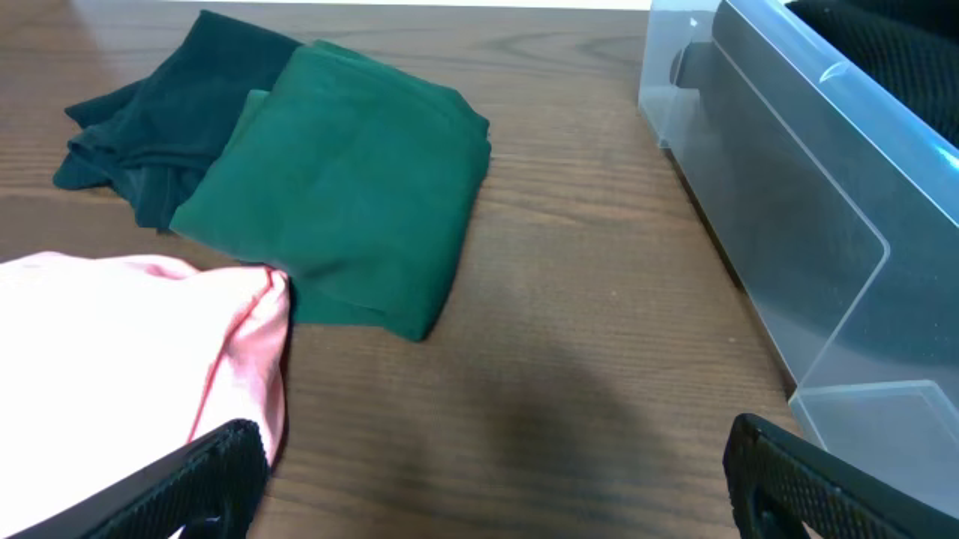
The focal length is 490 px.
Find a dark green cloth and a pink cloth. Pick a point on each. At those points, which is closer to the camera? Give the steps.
Dark green cloth: at (334, 196), depth ≈ 23.8 cm
Pink cloth: at (141, 337), depth ≈ 20.1 cm
Compare the depths: 20.1 < 23.8
Answer: pink cloth
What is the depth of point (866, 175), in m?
0.16
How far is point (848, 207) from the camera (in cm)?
16.7
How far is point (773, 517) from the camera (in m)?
0.08
